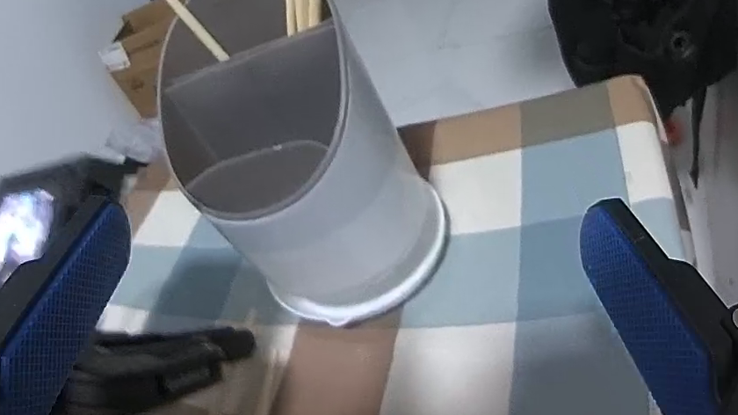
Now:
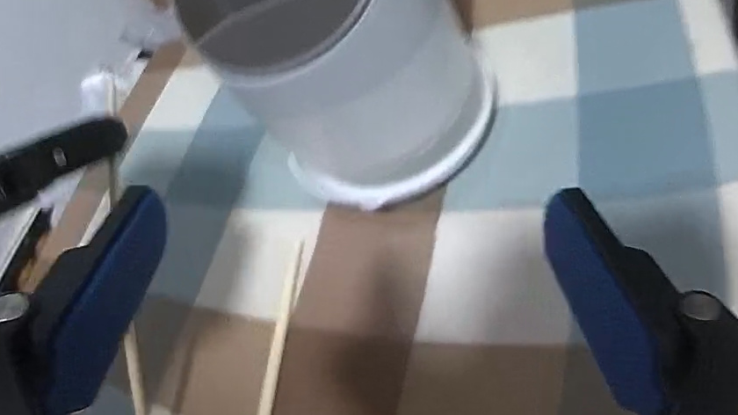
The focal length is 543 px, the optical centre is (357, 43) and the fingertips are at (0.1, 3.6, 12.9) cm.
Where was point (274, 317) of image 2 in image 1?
out of view
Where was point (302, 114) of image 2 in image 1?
[277, 249]
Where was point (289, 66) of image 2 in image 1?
[265, 212]
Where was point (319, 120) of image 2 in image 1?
[292, 254]
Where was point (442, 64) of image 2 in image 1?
[399, 203]
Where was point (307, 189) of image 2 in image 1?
[281, 308]
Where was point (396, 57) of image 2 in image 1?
[357, 201]
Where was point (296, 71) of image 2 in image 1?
[271, 215]
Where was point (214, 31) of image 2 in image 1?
[201, 176]
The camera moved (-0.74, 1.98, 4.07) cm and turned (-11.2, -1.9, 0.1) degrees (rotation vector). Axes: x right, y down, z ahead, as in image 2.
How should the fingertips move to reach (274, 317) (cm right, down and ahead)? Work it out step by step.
In image 1: out of view, so can't triangulate
Depth by eye ≈ 23.3 cm
Right of the camera ≈ -3.9 cm
Down from the camera ≈ 13.0 cm
From the fingertips = (right, down, depth) − fingertips = (-3.9, 13.0, 23.3) − (0.1, 3.6, 12.9) = (-4.0, 9.4, 10.4) cm
Between the fingers? no
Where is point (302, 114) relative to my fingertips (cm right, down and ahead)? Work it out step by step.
In image 1: (277, 249)
Lens distortion: too large to triangulate
Depth by eye ≈ 21.4 cm
Right of the camera = (x − centre x) × depth / focal length = (302 − 357) × 21.4 / 543 = -2.2 cm
Down from the camera = (y − centre y) × depth / focal length = (114 − 43) × 21.4 / 543 = 2.8 cm
From the fingertips = (right, down, depth) − fingertips = (-2.2, 2.8, 21.4) − (0.1, 3.6, 12.9) = (-2.3, -0.8, 8.5) cm
Between the fingers? no
